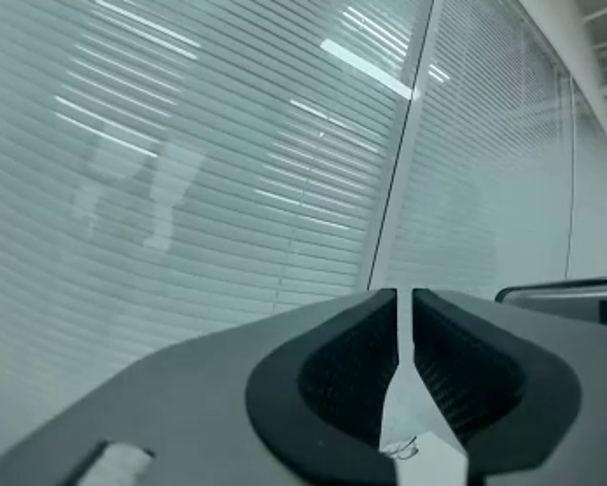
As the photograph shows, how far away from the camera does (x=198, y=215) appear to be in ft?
1.419

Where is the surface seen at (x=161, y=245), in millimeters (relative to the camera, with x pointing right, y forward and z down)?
(-218, 422, 12)

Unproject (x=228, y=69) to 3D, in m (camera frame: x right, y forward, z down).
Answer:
(-0.145, 0.395, -0.277)

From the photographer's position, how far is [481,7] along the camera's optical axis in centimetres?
52.0

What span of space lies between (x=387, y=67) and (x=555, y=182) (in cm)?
91.6

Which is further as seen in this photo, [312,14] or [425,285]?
[425,285]

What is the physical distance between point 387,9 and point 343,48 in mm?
190

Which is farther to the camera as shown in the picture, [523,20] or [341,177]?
[523,20]

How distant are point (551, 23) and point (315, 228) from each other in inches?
63.33

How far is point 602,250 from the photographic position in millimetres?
1067

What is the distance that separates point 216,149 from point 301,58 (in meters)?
0.231

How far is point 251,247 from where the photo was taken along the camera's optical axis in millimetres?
468

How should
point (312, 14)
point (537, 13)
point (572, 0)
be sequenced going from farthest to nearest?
point (572, 0)
point (537, 13)
point (312, 14)

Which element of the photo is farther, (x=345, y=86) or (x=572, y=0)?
(x=572, y=0)

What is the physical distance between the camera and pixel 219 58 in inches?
15.20

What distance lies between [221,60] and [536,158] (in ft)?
3.428

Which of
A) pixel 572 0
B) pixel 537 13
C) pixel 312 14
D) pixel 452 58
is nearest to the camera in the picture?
pixel 312 14

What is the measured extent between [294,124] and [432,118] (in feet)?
1.125

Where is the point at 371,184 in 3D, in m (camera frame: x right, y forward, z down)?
(0.135, 0.518, -0.116)

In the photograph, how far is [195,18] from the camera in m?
0.356

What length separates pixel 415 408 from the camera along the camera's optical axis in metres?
0.653

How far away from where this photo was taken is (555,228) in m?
0.774

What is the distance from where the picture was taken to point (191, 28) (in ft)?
1.180
